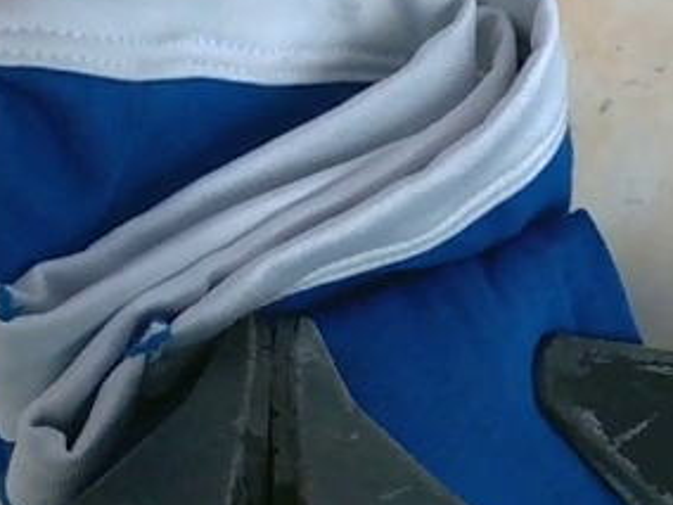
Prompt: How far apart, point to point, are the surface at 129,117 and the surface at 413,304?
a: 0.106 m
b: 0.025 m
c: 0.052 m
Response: c

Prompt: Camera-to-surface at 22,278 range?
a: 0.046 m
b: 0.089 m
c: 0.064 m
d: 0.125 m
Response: d

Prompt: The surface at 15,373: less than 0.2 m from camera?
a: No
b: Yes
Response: b

